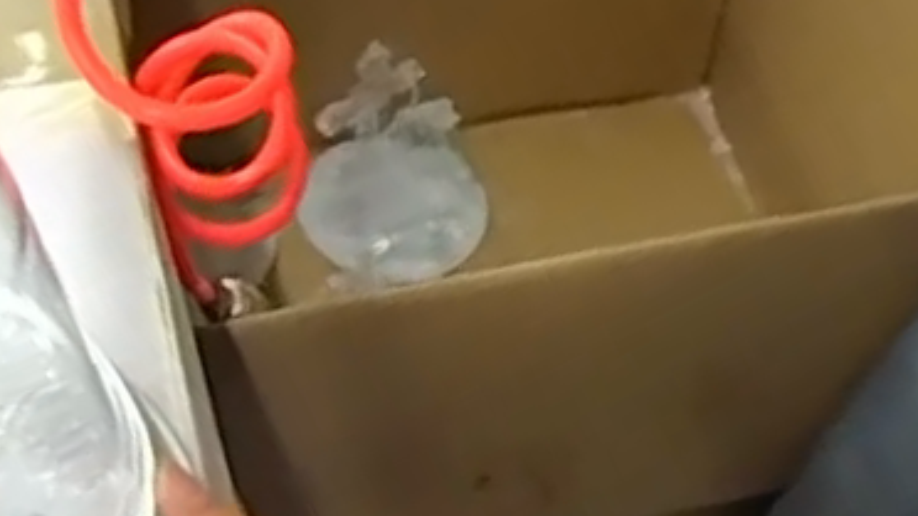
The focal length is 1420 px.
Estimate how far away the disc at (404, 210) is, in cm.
96.3
